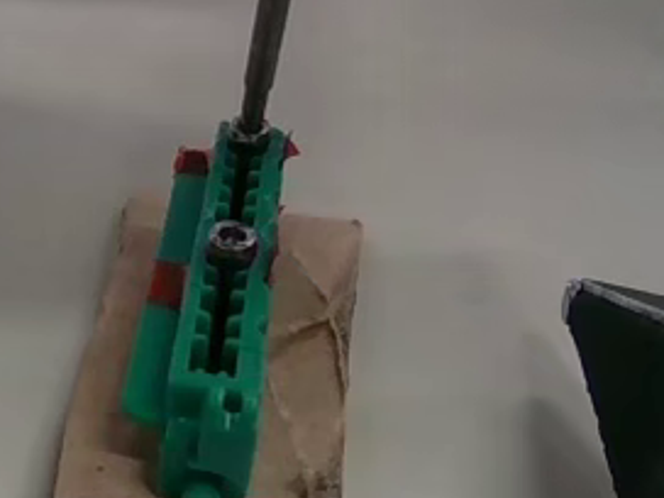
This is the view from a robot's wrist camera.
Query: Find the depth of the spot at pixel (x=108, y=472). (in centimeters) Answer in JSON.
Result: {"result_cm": 9.3}
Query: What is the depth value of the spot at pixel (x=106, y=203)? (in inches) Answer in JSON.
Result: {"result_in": 4.8}
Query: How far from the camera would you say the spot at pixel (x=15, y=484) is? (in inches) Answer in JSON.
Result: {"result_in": 3.7}
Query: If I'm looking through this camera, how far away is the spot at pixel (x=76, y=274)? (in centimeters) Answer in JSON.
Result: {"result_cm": 11.4}
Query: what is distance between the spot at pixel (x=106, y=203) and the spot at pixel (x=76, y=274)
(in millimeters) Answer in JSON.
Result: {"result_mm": 13}
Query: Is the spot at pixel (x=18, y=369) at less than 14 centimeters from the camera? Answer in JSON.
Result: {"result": true}
